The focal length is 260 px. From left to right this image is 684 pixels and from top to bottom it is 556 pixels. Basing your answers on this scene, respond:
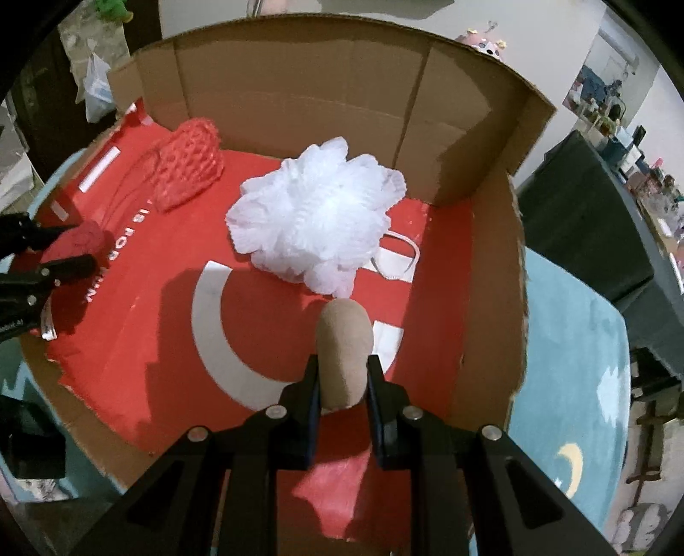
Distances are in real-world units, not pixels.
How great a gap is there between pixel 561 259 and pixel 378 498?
0.807 metres

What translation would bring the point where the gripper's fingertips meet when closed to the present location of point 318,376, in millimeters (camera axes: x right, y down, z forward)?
(-11, -5, -29)

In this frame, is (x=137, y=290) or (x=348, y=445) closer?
(x=348, y=445)

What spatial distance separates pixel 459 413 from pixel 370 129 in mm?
190

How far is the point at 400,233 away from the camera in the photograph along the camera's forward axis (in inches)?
7.47

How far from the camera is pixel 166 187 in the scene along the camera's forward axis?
0.167 m

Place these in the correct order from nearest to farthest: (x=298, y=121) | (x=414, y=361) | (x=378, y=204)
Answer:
(x=378, y=204)
(x=414, y=361)
(x=298, y=121)

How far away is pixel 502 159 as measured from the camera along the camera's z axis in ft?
0.444

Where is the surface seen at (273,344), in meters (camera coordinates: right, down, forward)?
(-0.040, 0.027, 0.146)

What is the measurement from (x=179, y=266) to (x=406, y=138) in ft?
0.608

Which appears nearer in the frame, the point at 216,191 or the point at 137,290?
the point at 137,290

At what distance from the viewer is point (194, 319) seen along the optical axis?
145mm

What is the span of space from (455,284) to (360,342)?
0.268ft

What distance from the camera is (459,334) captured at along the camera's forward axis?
13.3cm

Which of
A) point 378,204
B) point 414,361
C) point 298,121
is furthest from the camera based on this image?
point 298,121

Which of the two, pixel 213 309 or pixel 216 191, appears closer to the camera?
pixel 213 309

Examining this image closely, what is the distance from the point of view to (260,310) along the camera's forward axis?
154 millimetres

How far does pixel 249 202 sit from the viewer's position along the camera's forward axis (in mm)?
127

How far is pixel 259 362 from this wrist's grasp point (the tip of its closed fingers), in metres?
0.050

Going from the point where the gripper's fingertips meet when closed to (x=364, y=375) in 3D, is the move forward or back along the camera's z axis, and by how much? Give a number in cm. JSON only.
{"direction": "back", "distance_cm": 2.9}

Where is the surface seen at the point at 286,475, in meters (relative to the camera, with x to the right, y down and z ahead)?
(-0.030, 0.097, 0.116)

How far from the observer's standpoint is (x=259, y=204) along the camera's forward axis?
0.417ft

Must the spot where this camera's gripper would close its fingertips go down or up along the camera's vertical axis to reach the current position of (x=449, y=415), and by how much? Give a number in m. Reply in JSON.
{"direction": "down", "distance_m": 0.021}

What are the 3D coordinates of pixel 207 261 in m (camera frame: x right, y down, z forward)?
(-0.093, -0.024, 0.162)

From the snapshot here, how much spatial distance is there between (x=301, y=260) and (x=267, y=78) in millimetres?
153

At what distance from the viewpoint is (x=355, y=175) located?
0.122m

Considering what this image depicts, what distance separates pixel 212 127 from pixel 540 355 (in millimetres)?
324
